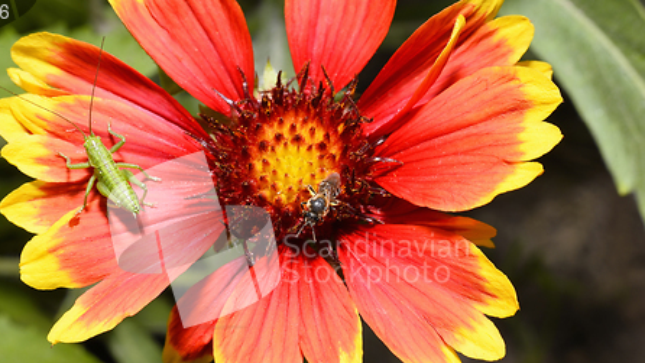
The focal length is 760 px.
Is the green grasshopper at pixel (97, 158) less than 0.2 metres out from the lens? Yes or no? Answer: Yes
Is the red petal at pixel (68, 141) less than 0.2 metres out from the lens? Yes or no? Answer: Yes
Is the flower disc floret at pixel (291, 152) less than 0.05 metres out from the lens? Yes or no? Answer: No
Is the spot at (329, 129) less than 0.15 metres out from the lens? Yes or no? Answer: Yes
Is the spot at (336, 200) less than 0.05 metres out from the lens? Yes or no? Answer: No
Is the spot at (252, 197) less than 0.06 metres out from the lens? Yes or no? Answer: No
